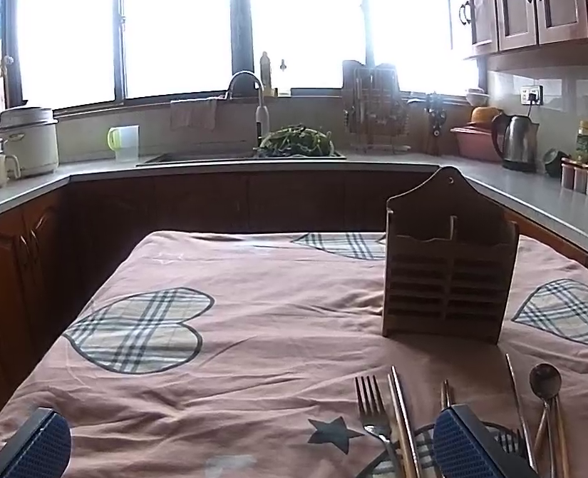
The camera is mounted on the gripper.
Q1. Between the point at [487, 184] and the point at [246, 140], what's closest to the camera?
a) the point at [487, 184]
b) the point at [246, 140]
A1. a

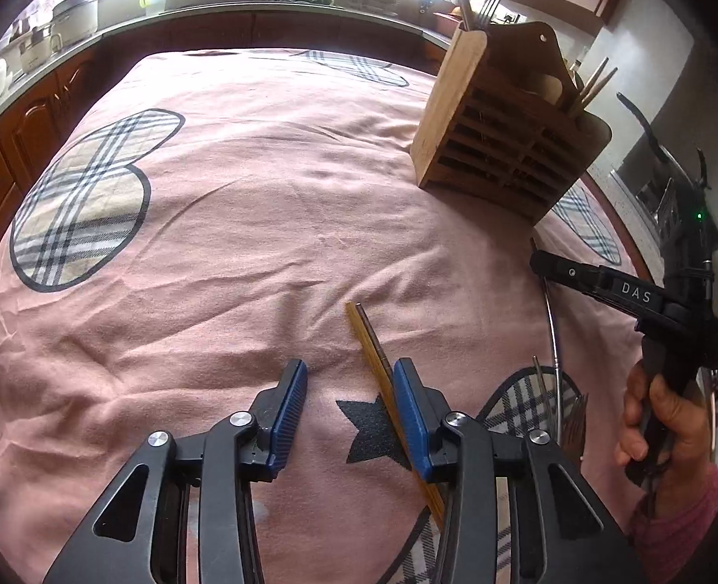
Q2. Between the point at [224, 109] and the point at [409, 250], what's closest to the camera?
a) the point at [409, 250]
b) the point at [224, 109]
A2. a

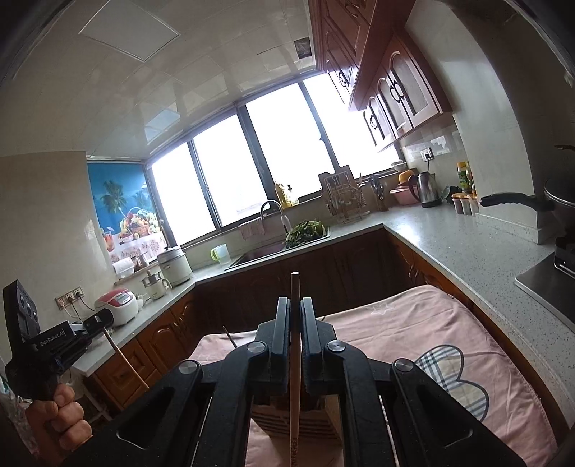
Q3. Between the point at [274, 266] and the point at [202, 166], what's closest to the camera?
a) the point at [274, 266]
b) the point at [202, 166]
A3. a

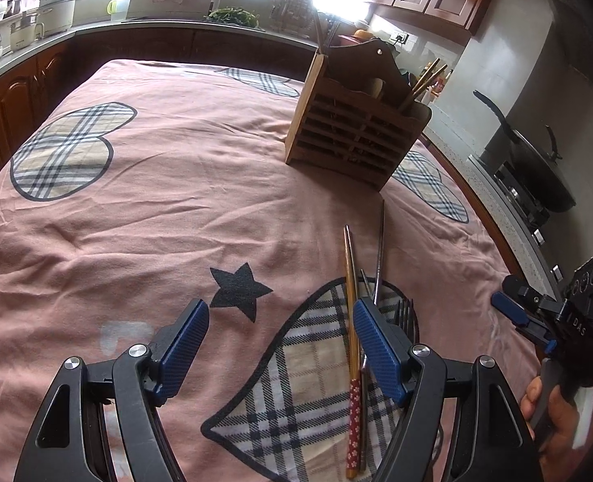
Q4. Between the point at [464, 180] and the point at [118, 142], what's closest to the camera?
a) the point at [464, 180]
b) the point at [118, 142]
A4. b

